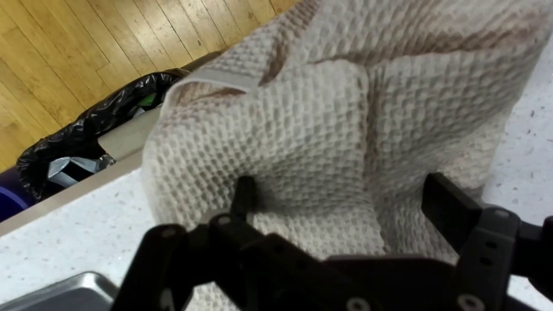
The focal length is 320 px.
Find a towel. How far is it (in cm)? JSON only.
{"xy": [320, 142], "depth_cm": 12.7}
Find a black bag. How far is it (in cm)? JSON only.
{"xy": [100, 114], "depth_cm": 51.8}
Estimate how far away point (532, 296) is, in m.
0.198
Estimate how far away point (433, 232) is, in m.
0.162
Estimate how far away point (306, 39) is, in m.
0.120
